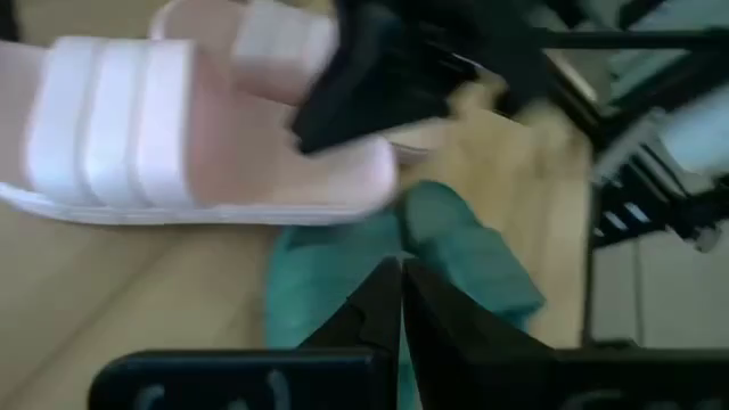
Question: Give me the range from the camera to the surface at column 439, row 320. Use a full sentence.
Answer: Relative to the camera, the surface at column 439, row 320 sits at a depth of 2.7 inches.

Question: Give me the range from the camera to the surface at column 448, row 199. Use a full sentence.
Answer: Relative to the camera, the surface at column 448, row 199 sits at a depth of 13.5 inches.

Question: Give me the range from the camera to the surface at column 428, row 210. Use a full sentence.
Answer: Relative to the camera, the surface at column 428, row 210 sits at a depth of 12.8 inches.

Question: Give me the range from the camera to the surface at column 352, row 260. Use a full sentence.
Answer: Relative to the camera, the surface at column 352, row 260 sits at a depth of 9.2 inches.

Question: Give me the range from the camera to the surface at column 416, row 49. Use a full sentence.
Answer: Relative to the camera, the surface at column 416, row 49 sits at a depth of 5.7 inches.

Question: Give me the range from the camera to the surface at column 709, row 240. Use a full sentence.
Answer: Relative to the camera, the surface at column 709, row 240 sits at a depth of 27.3 inches.

